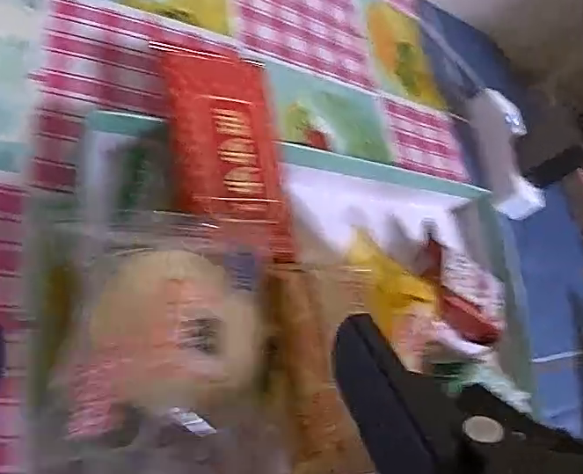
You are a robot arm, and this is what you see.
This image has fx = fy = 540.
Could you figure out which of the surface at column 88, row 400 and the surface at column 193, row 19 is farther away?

The surface at column 193, row 19.

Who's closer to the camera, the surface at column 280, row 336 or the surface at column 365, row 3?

The surface at column 280, row 336.

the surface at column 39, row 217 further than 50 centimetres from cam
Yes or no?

No.

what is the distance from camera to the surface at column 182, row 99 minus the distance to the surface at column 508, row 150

Roughly -22.0 centimetres.

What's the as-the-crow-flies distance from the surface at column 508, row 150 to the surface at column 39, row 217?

Roughly 39.2 centimetres.

